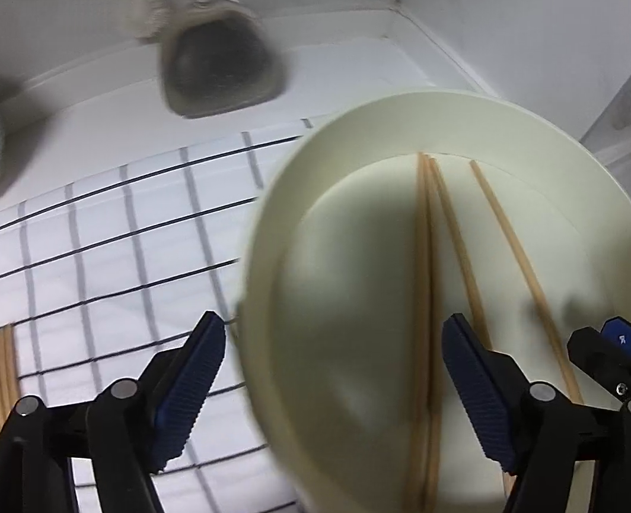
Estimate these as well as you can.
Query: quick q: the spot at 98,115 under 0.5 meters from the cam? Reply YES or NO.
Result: YES
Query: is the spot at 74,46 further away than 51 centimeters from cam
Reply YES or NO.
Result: NO
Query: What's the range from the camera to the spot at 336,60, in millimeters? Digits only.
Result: 339
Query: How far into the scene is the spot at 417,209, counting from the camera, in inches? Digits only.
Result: 9.3
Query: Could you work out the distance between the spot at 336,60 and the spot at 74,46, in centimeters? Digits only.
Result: 26.8
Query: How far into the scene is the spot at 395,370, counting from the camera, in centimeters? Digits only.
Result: 19.2
